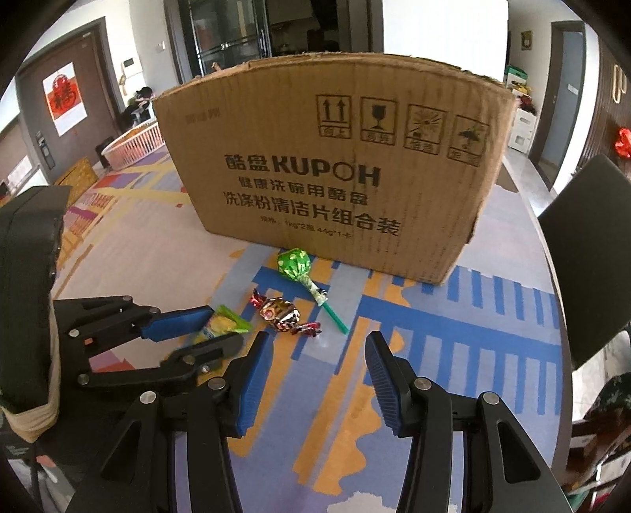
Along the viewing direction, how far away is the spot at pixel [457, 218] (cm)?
approx. 11.8 cm
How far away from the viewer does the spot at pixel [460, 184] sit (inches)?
approx. 4.0 in
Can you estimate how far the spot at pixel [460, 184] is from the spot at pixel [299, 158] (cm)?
approx. 8.8 cm
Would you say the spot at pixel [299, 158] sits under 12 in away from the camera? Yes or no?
yes
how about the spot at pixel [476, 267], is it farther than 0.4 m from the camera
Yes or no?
no
